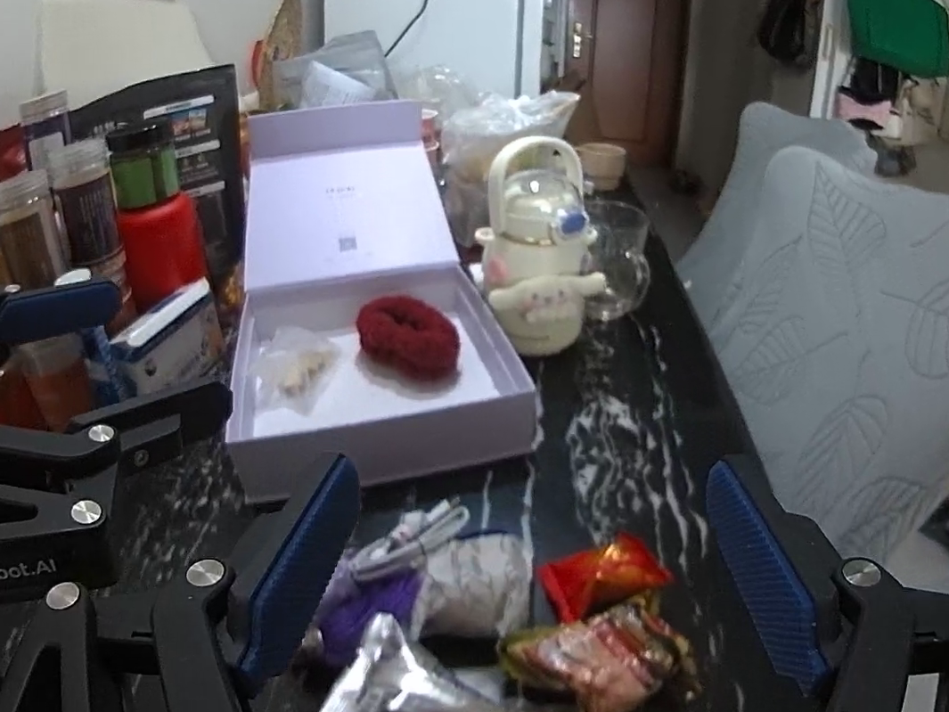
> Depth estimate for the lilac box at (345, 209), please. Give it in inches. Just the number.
22.6
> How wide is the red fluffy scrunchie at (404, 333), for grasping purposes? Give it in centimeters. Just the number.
6.4
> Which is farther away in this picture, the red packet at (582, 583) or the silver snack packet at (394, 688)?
red packet
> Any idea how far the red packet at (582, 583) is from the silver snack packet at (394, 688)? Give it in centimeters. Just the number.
12.7
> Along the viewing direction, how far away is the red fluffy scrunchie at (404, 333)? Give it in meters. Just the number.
0.452
